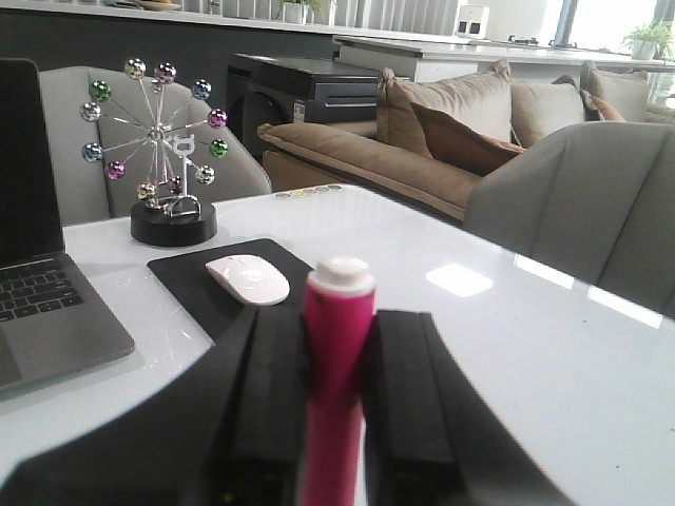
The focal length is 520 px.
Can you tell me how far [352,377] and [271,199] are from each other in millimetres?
750

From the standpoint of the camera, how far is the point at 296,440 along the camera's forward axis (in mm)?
76

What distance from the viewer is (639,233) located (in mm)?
805

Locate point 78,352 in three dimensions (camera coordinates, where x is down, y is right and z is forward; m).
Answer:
(0.101, -0.214, 0.429)

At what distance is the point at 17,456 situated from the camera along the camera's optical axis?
336 millimetres

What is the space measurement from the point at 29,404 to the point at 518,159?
846 mm

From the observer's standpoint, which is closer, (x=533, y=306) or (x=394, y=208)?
(x=533, y=306)

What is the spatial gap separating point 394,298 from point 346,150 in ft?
3.379

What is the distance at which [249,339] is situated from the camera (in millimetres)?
101

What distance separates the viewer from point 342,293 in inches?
4.14

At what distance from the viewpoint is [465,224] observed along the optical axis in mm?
998

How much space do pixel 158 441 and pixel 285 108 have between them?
6.671 ft

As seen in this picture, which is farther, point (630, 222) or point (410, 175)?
point (410, 175)

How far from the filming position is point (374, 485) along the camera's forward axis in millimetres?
83

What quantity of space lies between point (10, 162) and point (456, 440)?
1.908 feet

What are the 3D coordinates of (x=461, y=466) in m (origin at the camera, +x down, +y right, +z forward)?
(0.032, 0.017, 0.071)

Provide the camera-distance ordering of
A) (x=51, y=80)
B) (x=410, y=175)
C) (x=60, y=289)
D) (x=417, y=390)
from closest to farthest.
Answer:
(x=417, y=390)
(x=60, y=289)
(x=51, y=80)
(x=410, y=175)

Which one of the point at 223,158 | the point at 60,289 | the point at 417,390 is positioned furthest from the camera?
the point at 223,158

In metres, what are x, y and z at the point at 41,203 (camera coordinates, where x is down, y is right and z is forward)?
(-0.027, -0.318, 0.558)

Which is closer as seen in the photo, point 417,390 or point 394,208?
point 417,390

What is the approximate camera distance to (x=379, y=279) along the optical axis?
0.617 metres

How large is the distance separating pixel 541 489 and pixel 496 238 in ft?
3.028

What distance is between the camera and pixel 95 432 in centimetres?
7.1
